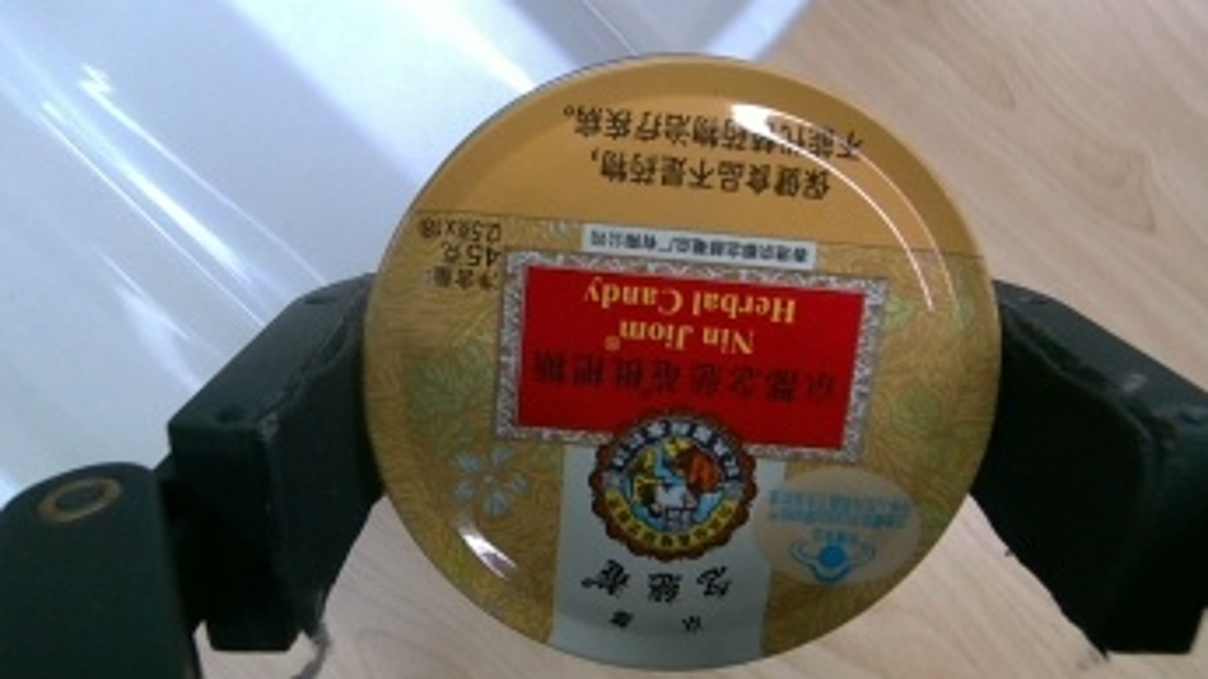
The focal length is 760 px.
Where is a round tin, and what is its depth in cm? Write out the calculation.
Location: (681, 351)
Endpoints: (365, 362), (996, 362)
Span in pixels = 996 - 365 = 631 px
Real span ≈ 6.7 cm
Distance = focal length · real span / span in pixels = 760 · 6.7 / 631 = 8.1 cm
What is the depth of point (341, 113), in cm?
24.5
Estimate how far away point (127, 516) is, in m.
0.061
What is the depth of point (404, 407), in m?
0.082
